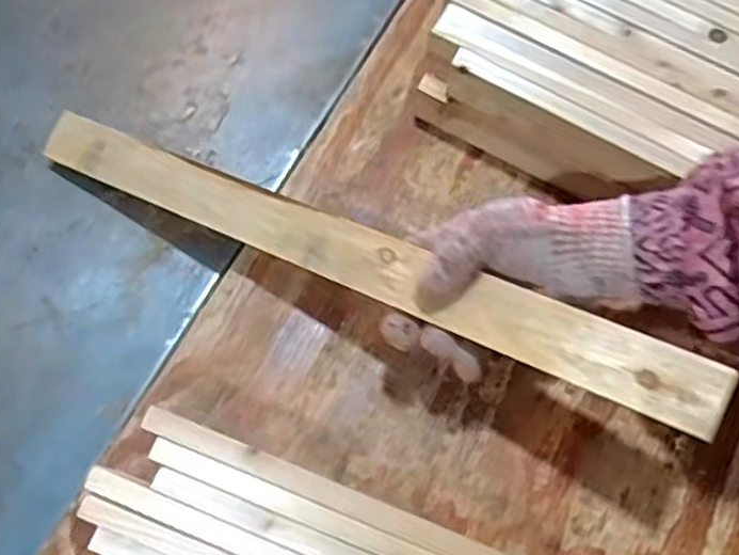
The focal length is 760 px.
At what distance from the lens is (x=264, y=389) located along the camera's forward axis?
52.6 centimetres

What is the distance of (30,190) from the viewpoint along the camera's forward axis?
58.8 centimetres

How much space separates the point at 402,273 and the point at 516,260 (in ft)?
0.23

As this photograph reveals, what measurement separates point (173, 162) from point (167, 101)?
106mm

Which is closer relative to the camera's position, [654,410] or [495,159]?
[654,410]

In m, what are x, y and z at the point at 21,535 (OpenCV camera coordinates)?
(-0.235, 0.174, 0.512)

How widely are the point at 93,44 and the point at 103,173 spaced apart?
0.491ft

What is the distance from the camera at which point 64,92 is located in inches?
24.60

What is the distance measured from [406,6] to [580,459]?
0.39 metres

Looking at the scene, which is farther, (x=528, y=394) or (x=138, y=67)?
(x=138, y=67)

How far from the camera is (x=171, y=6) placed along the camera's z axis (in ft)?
2.13

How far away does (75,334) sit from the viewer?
0.55 metres

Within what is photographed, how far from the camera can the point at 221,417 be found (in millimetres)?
519

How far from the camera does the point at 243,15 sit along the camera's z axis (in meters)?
0.65

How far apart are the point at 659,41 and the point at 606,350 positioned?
9.47 inches

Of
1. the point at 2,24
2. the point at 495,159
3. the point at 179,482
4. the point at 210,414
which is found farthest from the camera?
the point at 2,24

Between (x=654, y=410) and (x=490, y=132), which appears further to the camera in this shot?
(x=490, y=132)

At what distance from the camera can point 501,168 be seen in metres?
0.58

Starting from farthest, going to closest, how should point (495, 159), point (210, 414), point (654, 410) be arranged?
point (495, 159)
point (210, 414)
point (654, 410)

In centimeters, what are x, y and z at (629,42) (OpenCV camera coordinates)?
(18.1, -16.4, 52.9)

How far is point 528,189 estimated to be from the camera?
57.7 centimetres

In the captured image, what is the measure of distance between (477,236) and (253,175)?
0.756 feet

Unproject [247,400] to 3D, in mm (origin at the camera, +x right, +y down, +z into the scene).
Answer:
(-84, 85, 522)
